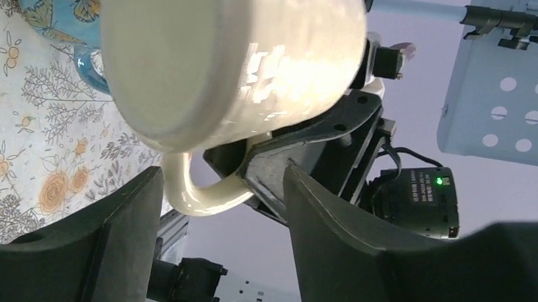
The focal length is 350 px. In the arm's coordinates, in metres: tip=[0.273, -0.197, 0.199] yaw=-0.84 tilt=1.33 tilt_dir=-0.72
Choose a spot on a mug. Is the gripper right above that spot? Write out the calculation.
Mug: at (234, 13)
Spot straight below the gripper: (190, 161)
Error right in the image ≈ -0.005 m (measured parallel to the ground, though from here the point appears right of the landing spot)
Error up in the image ≈ 0.072 m
Image right, in the arm's axes = (cos(yaw), sin(yaw)) = (cos(-0.84), sin(-0.84)) = (0.667, -0.745)
Image up, in the arm's axes = (-sin(yaw), cos(yaw)) = (0.745, 0.667)
Move = error right · image right + error up · image up = -0.005 · (0.667, -0.745) + 0.072 · (0.745, 0.667) = (0.050, 0.052) m
Target = tip + move = (0.273, -0.197) + (0.050, 0.052) = (0.323, -0.145) m
Length of the move = √(0.050² + 0.052²) = 0.072 m
Lined up (within 0.02 m)? 0.072 ≥ 0.02, so no
